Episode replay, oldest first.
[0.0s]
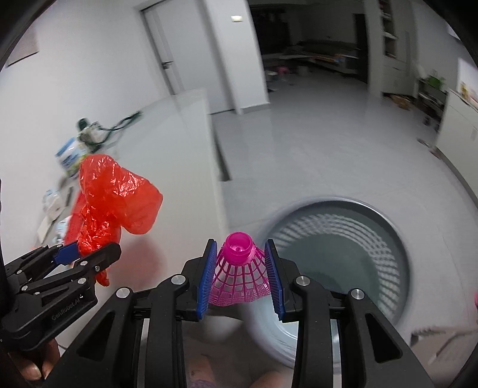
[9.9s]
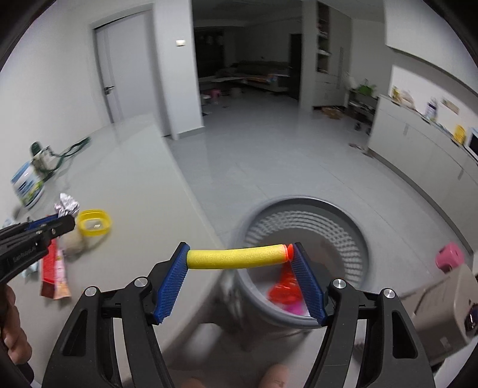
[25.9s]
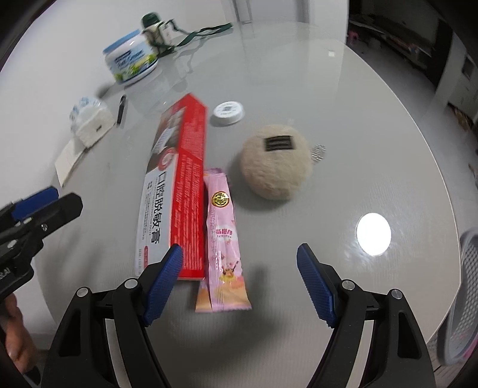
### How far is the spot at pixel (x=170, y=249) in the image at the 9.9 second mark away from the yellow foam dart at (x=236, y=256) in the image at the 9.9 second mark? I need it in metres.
Straight line: 0.196 meters.

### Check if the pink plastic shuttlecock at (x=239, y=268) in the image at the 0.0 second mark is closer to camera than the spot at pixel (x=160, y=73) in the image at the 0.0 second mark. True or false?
True.

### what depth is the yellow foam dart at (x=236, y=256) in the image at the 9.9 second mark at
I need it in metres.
The yellow foam dart at (x=236, y=256) in the image at the 9.9 second mark sits about 0.112 meters away.

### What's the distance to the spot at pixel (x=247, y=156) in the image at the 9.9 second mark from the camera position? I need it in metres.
Looks like 1.890 meters.

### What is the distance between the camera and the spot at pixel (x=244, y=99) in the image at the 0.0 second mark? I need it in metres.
2.145 meters from the camera.

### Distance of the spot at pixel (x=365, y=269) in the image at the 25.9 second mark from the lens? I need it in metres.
Its depth is about 0.134 meters.

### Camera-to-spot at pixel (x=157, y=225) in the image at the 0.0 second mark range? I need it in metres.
0.287 meters, roughly.

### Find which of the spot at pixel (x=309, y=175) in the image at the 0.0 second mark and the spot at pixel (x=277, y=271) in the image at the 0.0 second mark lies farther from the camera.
The spot at pixel (x=309, y=175) in the image at the 0.0 second mark is the more distant one.

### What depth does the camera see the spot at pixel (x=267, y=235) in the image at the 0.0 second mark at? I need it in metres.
0.270 meters from the camera.

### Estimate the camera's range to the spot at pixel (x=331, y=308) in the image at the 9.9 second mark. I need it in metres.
Its depth is about 0.061 meters.

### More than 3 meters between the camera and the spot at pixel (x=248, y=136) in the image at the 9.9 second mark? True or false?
False.

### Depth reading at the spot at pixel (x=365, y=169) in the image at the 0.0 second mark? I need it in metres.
It's 1.215 meters away.

